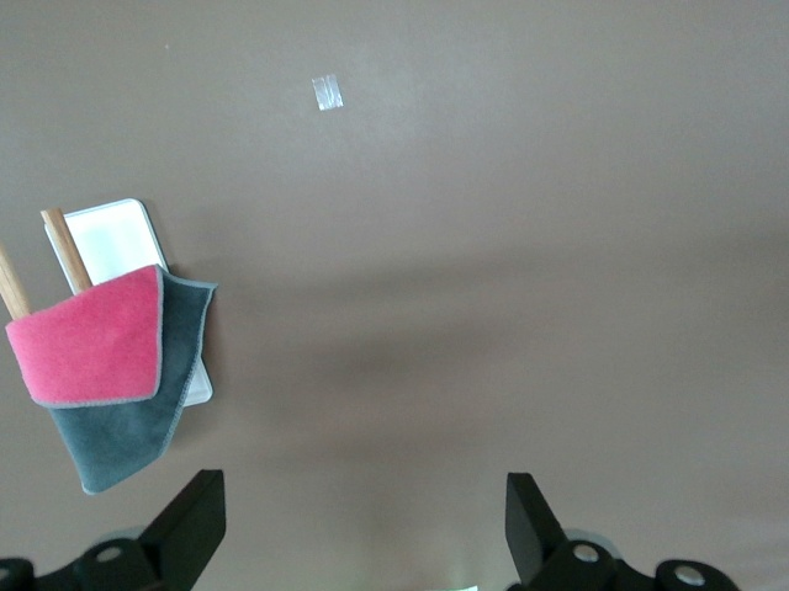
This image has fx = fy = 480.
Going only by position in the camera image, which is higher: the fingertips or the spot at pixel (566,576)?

the fingertips

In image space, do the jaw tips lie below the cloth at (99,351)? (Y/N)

Y

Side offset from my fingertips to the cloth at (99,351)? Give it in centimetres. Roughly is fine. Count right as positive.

-26

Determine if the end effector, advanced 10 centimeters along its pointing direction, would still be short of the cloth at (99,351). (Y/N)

Y

